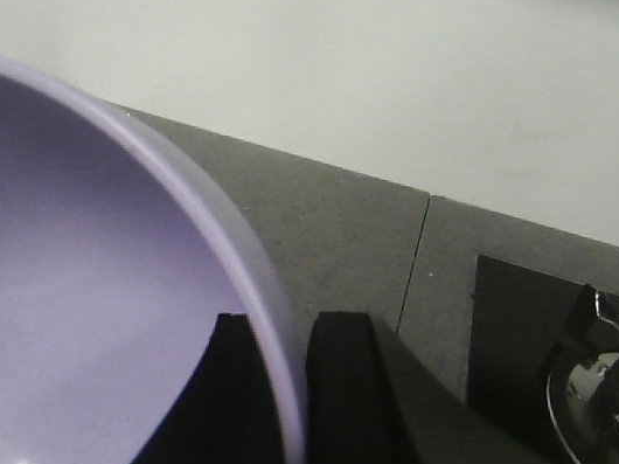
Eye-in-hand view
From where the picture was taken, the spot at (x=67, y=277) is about 15 centimetres away.
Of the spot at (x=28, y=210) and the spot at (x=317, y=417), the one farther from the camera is the spot at (x=28, y=210).
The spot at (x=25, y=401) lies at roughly 16 centimetres from the camera.
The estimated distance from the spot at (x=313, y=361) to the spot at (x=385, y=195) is 59 centimetres.
